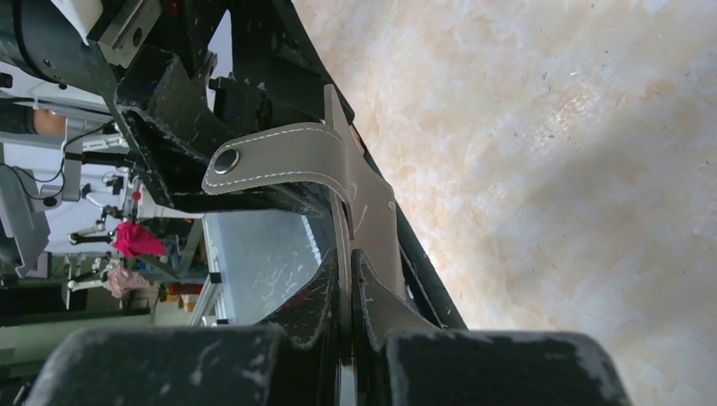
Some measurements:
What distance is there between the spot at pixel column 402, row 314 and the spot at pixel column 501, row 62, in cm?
~27.9 centimetres
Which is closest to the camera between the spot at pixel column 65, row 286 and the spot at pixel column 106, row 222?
The spot at pixel column 106, row 222, by the look of it.
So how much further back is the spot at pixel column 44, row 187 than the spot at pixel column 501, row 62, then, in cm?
48.6 centimetres more distance.
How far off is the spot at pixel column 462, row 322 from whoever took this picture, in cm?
Maybe 31.7 centimetres.
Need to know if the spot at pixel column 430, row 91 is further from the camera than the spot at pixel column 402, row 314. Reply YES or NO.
YES
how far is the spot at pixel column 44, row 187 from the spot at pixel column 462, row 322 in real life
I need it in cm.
approx 91.5 centimetres
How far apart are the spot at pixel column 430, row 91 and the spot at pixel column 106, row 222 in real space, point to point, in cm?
Roughly 316.7 centimetres.
